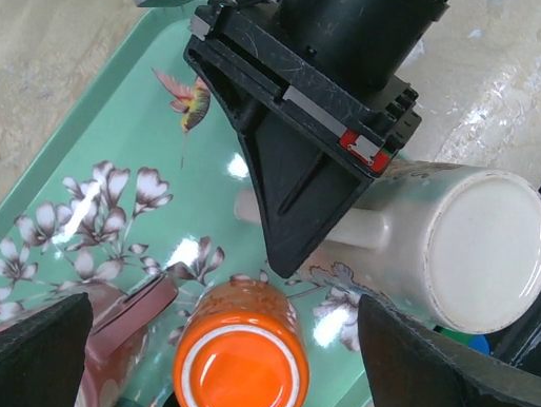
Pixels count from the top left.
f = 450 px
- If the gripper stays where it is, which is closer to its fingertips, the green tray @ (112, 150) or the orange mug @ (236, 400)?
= orange mug
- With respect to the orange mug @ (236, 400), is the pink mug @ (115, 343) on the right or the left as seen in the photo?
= left
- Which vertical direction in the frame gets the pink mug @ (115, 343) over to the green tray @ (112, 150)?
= up
